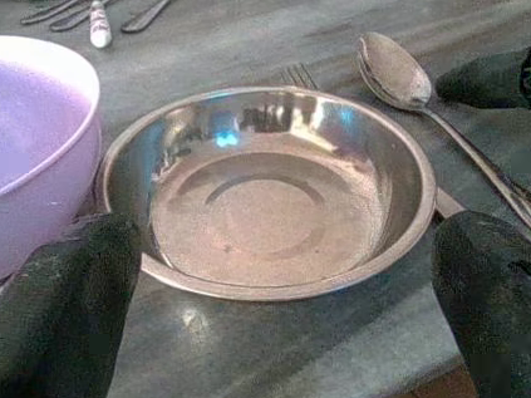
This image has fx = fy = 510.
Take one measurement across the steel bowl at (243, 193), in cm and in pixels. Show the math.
Actual size ≈ 13.8 cm
Edge pixels: (97, 193), (434, 193)
Size in the image = 434 − 97 = 337 px
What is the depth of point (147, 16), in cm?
41.6
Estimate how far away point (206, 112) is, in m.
0.26
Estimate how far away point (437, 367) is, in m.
0.18
